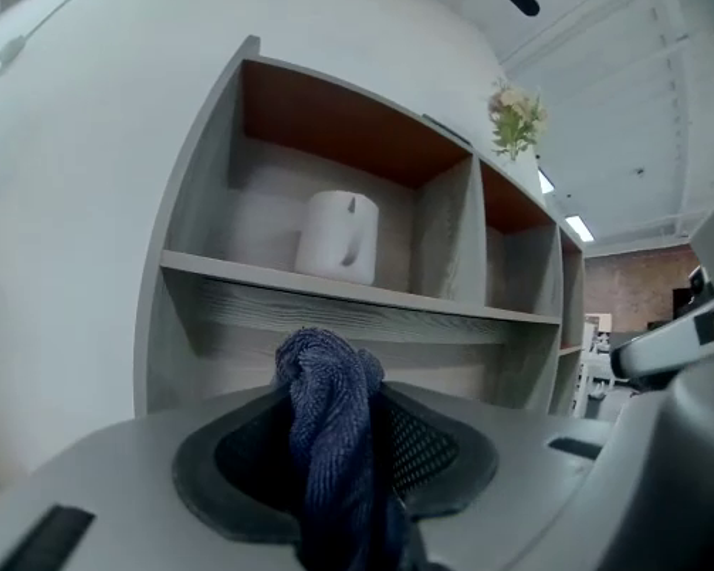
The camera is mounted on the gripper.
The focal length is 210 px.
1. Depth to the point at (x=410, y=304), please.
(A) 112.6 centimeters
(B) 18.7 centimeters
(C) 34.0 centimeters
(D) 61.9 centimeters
(B)
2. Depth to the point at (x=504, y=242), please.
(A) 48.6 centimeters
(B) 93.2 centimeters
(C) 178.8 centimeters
(A)
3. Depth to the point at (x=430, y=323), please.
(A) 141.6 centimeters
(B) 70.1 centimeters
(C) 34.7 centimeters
(C)
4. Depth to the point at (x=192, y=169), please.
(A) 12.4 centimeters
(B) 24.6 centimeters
(A)
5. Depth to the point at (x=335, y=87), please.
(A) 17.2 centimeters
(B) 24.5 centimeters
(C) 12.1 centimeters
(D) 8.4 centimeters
(A)
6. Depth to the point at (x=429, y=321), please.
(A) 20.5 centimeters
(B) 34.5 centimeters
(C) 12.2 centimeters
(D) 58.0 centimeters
(B)
